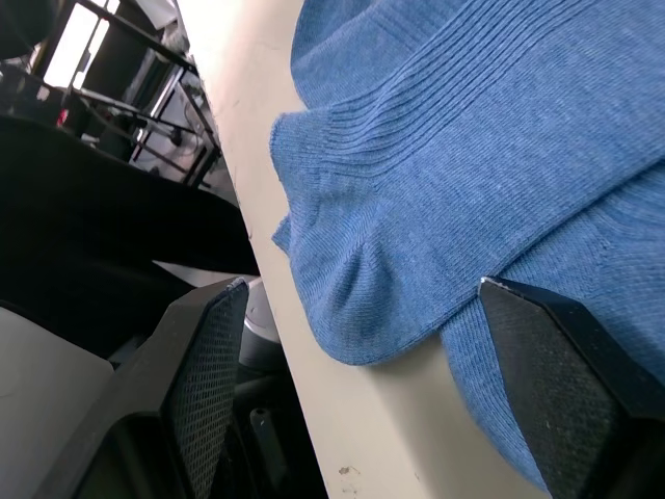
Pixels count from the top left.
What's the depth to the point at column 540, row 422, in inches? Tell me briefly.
I'd estimate 3.0 inches.
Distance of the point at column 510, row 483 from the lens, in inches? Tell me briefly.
About 3.5 inches from the camera.
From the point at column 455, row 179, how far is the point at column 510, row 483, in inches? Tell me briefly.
Estimated: 2.9 inches.
